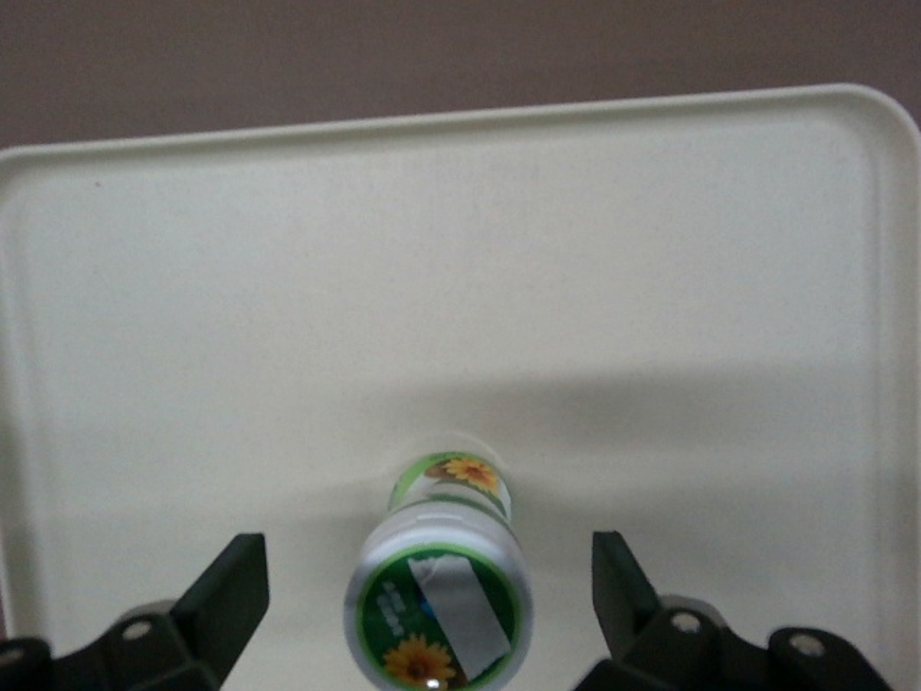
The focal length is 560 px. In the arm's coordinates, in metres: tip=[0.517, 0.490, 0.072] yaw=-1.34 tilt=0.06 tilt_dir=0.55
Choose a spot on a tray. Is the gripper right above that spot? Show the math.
Tray: at (654, 298)
Spot straight below the gripper: (432, 536)
Error right in the image ≈ 0.085 m
Error up in the image ≈ 0.066 m
Image right, in the arm's axes = (cos(yaw), sin(yaw)) = (cos(-1.34), sin(-1.34)) = (0.229, -0.973)
Image up, in the arm's axes = (-sin(yaw), cos(yaw)) = (0.973, 0.229)
Move = error right × image right + error up × image up = 0.085 × (0.229, -0.973) + 0.066 × (0.973, 0.229) = (0.084, -0.068) m
Goal = tip + move = (0.517, 0.490) + (0.084, -0.068) = (0.601, 0.422) m
Length of the move = √(0.084² + (-0.068)²) = 0.108 m
Lined up (within 0.02 m)? 0.108 ≥ 0.02, so no
